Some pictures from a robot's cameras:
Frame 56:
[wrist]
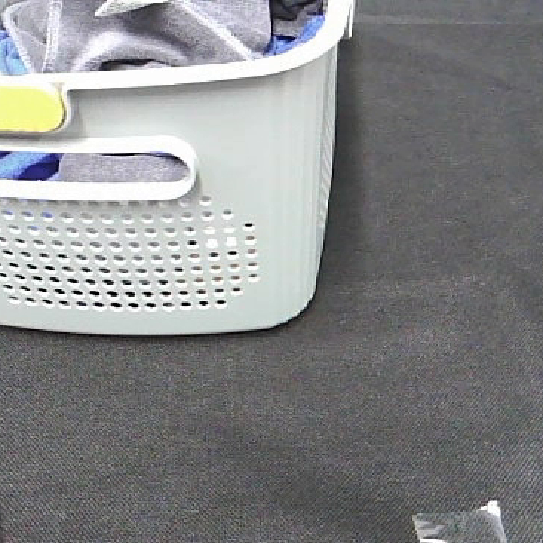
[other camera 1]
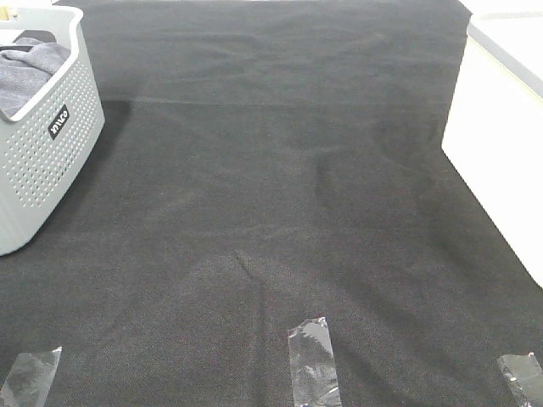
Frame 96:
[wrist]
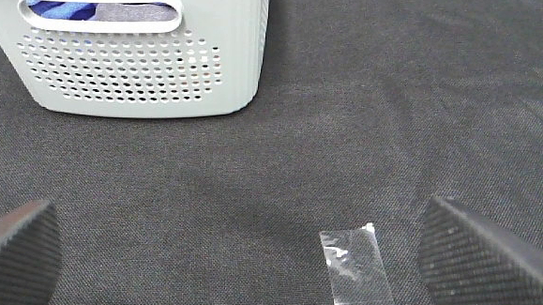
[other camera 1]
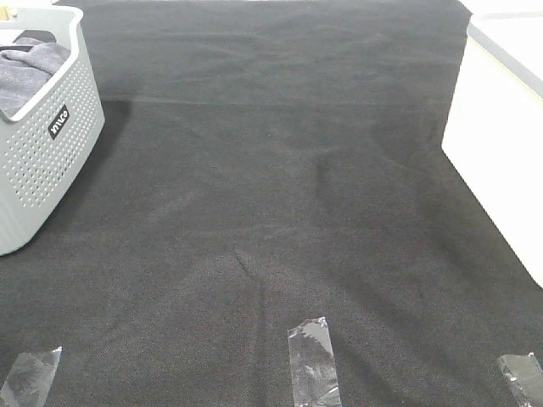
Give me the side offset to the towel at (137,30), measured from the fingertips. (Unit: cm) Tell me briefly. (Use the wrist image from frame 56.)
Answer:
Something like 8.8cm left.
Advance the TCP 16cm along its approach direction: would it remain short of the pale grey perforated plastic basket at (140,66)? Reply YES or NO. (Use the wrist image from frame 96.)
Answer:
YES
